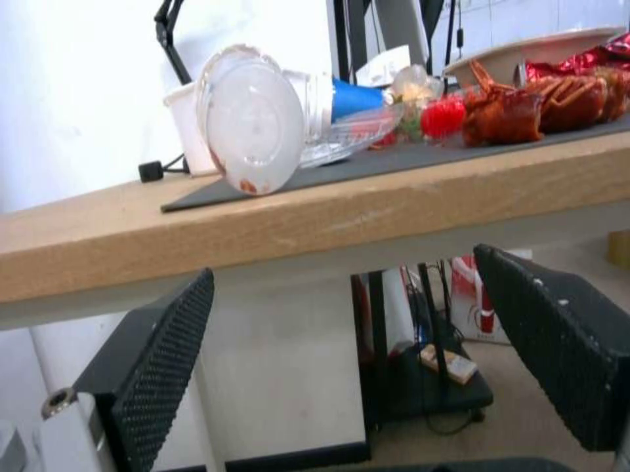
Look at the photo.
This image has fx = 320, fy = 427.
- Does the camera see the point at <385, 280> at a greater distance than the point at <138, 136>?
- yep
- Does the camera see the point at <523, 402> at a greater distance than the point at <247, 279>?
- yep
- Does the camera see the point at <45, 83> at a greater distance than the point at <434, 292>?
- nope
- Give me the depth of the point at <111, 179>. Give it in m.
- 0.834 metres
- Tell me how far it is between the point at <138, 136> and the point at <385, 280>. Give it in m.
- 0.840 metres
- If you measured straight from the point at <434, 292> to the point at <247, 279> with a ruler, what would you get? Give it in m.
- 1.637 metres
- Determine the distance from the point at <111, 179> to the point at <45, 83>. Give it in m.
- 0.229 metres
